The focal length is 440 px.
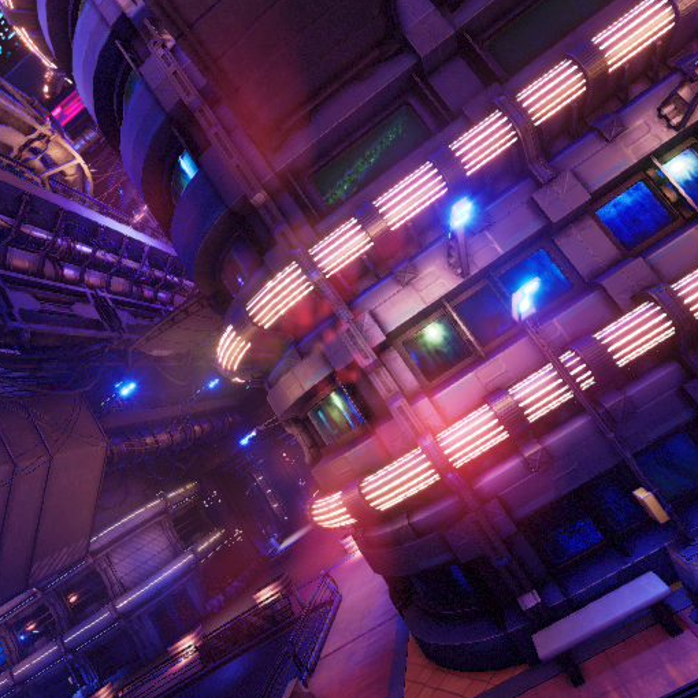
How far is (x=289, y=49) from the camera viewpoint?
28.4 feet

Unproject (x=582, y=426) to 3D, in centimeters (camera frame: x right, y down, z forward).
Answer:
(467, 155, 885)

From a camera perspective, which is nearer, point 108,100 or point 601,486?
point 601,486

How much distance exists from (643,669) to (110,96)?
18136 mm

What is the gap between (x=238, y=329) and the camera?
9958 millimetres

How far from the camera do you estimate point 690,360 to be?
8300 mm

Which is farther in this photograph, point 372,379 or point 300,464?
point 300,464

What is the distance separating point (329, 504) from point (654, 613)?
249 inches

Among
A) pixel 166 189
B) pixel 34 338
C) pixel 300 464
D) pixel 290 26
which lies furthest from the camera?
pixel 300 464

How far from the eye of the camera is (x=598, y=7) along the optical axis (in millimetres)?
9808

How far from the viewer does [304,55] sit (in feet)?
29.4

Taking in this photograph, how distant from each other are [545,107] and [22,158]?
21.8 meters

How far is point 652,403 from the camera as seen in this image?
865cm

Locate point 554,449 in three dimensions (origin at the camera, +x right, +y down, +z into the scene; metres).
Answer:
(4.16, 2.03, 8.93)

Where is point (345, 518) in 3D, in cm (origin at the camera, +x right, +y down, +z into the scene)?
(-8, 374, 970)

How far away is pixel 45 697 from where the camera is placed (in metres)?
31.3

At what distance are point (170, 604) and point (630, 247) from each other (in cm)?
3511

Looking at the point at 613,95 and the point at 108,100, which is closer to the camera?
the point at 613,95

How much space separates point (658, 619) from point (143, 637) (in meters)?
32.7

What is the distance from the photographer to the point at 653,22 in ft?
26.8

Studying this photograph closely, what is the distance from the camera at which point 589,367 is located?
318 inches

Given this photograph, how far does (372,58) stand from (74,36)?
8882 mm

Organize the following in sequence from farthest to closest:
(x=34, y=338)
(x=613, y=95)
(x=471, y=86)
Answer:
1. (x=34, y=338)
2. (x=471, y=86)
3. (x=613, y=95)
